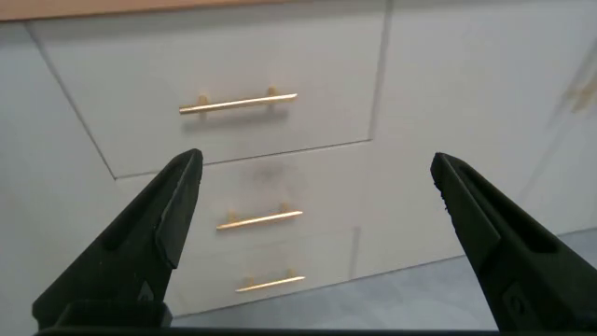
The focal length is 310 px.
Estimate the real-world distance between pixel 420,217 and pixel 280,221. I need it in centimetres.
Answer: About 35.0 cm
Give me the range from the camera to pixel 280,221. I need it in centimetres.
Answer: About 63.1 cm
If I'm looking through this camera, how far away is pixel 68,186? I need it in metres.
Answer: About 0.470 m
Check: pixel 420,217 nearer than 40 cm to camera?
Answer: Nope
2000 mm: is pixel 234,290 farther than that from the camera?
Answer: Nope
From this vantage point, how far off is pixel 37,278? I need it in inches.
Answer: About 23.1 in
